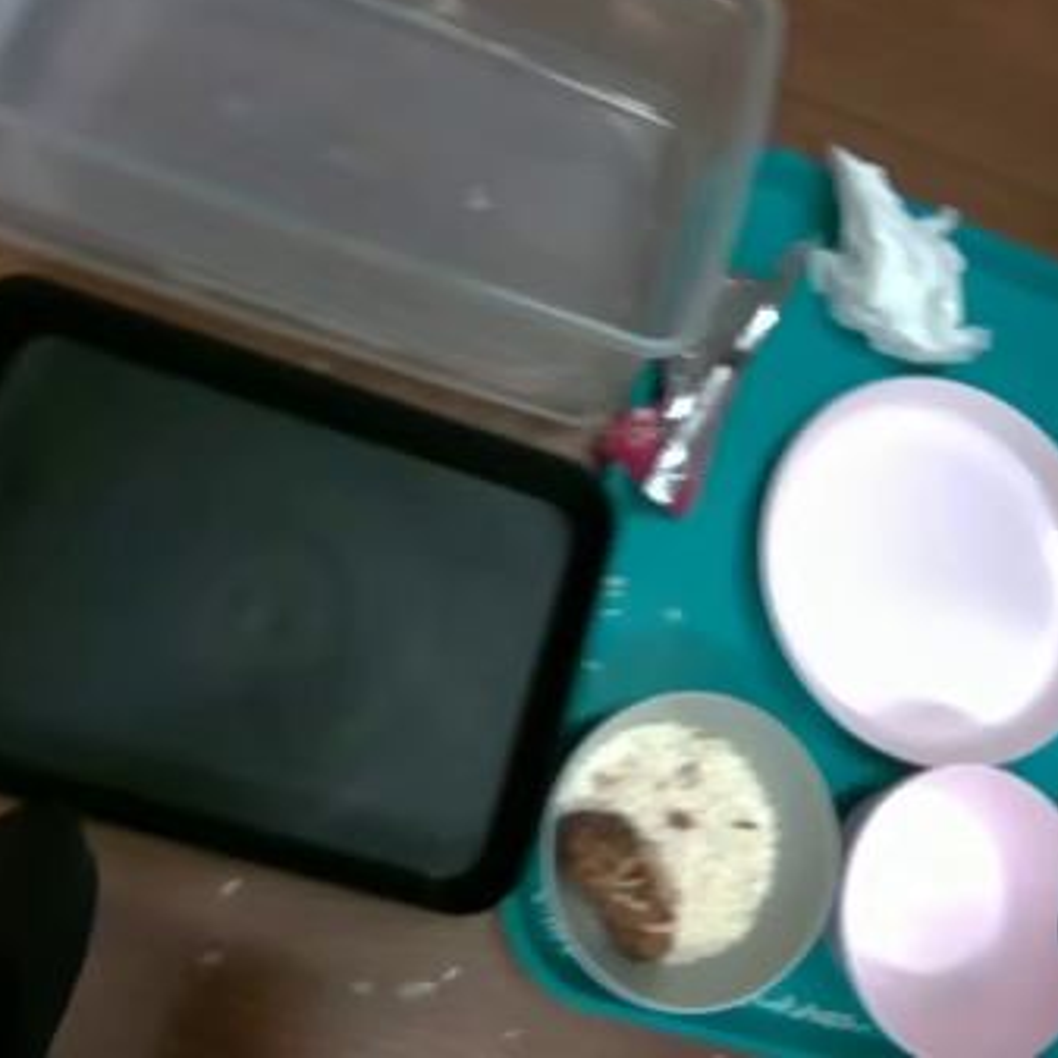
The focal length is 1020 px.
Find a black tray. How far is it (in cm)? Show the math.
Pixel: (208, 601)
Edges: (136, 823), (282, 365)
Span in pixels = sqrt((282 - 136)**2 + (823 - 365)**2) = 481 px
Actual span ~ 19.2 cm
Distance from the camera = focal length * actual span / span in pixels = 1020 * 19.2 / 481 = 40.7 cm
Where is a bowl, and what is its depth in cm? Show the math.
Pixel: (711, 984)
Edges: (619, 712), (758, 990)
Span in pixels = sqrt((758 - 619)**2 + (990 - 712)**2) = 311 px
Actual span ~ 12.3 cm
Distance from the camera = focal length * actual span / span in pixels = 1020 * 12.3 / 311 = 40.3 cm
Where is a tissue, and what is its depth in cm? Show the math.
Pixel: (890, 274)
Edges: (859, 331), (927, 218)
Span in pixels = sqrt((927 - 859)**2 + (331 - 218)**2) = 132 px
Actual span ~ 6.4 cm
Distance from the camera = focal length * actual span / span in pixels = 1020 * 6.4 / 132 = 49.5 cm
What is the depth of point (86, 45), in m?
0.448
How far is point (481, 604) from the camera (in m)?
0.440
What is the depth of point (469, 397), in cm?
45.7
